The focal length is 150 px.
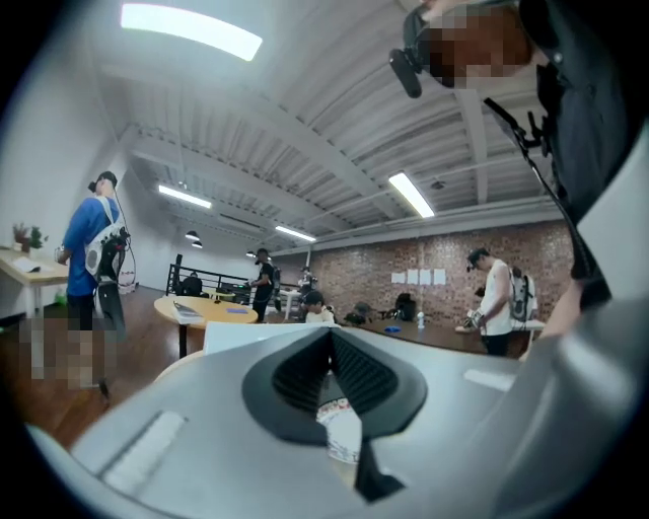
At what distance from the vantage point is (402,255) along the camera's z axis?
10.299 ft

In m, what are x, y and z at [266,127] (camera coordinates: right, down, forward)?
(-0.615, -1.336, 1.282)

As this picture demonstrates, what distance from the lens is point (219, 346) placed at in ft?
0.795

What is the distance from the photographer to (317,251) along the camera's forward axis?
17.576 ft

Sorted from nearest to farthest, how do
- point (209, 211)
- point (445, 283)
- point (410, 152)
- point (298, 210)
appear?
point (410, 152) → point (445, 283) → point (298, 210) → point (209, 211)

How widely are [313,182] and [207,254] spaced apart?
13.583 feet

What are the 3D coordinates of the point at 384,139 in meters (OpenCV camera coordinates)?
(0.749, -1.425, 1.570)

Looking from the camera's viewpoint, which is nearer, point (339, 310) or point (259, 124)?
point (259, 124)

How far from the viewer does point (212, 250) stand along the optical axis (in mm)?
4345

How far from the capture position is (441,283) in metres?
2.400

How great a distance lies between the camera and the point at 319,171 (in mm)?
2378

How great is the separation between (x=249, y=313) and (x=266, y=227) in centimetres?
362.5

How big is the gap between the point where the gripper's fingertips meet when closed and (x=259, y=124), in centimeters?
193.1

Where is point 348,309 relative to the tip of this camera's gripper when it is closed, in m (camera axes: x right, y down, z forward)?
(0.612, 1.413, 3.723)

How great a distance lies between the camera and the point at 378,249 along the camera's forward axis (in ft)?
11.847

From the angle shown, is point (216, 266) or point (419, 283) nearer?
point (419, 283)

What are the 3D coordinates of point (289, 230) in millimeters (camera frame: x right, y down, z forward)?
(-889, -588, 3797)

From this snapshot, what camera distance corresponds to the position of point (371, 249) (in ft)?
12.362

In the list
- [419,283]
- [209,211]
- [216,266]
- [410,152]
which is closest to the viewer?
[410,152]

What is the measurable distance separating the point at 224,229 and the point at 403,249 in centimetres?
524.5

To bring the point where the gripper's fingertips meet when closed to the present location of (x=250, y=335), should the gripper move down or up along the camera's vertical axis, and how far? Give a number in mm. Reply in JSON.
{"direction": "down", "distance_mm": 151}

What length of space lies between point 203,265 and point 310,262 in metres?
3.648

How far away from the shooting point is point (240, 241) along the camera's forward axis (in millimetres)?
4916

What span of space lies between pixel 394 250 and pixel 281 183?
110.66 inches

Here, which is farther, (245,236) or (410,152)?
(245,236)

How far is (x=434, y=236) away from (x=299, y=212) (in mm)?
2842

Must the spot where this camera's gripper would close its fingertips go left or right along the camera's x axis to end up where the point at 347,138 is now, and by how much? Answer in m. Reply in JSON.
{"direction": "right", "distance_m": 0.280}
